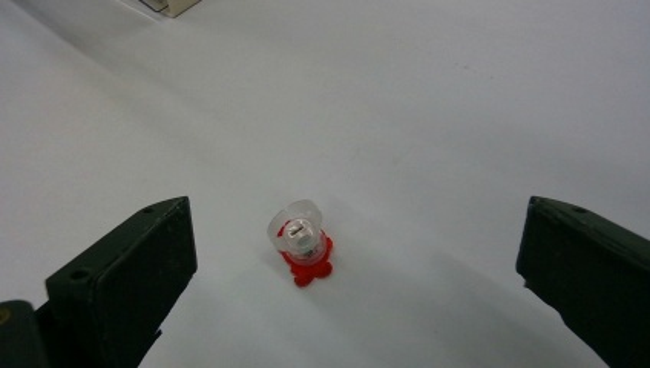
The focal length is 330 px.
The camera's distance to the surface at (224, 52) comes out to 21.6 centimetres.
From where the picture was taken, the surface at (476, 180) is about 14.0 centimetres away.
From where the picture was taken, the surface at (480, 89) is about 16.8 centimetres away.
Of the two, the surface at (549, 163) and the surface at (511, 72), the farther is the surface at (511, 72).
